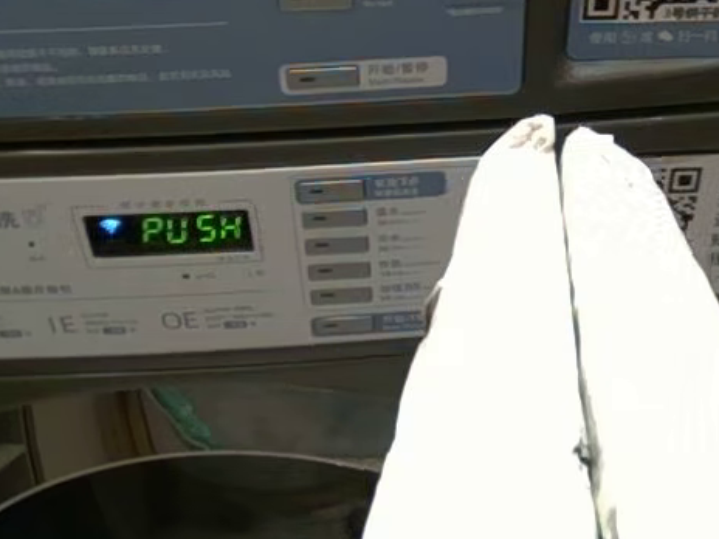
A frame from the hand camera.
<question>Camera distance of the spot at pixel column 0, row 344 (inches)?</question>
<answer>around 19.7 in</answer>
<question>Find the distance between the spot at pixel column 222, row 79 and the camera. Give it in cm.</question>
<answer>around 39.8 cm</answer>
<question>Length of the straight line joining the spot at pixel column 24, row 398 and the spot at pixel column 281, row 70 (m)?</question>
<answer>around 0.235 m</answer>
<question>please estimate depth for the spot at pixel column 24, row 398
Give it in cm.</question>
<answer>around 52.7 cm</answer>
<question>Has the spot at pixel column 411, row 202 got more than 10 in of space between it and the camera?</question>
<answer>yep</answer>
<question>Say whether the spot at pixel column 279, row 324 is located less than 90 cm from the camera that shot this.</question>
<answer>yep</answer>
